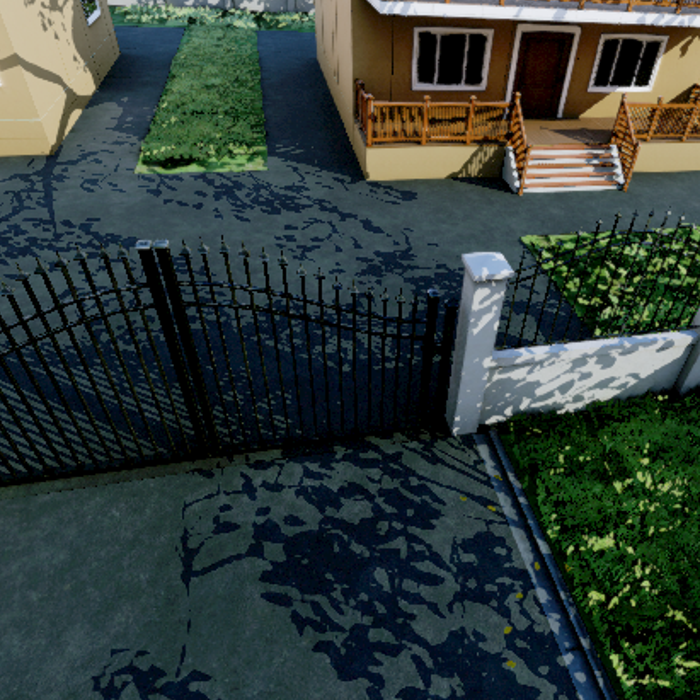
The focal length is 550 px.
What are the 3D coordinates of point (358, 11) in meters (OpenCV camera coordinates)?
(0.30, -7.80, 12.87)

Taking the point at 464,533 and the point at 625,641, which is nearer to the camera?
the point at 625,641

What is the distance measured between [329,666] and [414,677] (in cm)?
78

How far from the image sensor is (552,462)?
263 inches

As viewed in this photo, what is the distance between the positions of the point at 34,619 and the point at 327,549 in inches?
108

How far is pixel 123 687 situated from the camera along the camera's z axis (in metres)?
4.97

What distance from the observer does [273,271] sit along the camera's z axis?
10.2 meters

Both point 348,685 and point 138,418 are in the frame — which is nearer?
point 348,685

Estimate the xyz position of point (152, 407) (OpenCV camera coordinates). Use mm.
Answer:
(-2533, 776, 7637)

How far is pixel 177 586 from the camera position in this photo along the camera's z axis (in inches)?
222

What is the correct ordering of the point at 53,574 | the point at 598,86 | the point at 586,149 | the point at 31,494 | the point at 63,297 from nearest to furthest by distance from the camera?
the point at 53,574 < the point at 31,494 < the point at 63,297 < the point at 586,149 < the point at 598,86

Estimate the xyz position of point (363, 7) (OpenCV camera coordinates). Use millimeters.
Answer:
(419, -7870, 12839)

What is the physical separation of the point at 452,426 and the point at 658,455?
2777mm

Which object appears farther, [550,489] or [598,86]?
[598,86]

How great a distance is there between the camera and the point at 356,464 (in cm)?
672

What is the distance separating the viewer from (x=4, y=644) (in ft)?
17.5

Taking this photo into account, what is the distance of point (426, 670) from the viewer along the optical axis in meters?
4.87

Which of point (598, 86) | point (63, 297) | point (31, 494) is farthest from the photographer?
point (598, 86)

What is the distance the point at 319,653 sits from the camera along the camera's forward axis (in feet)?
16.6

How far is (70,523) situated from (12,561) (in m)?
0.57

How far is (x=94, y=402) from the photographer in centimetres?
775

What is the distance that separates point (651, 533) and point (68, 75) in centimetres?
1760

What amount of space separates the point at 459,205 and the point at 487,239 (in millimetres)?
1630
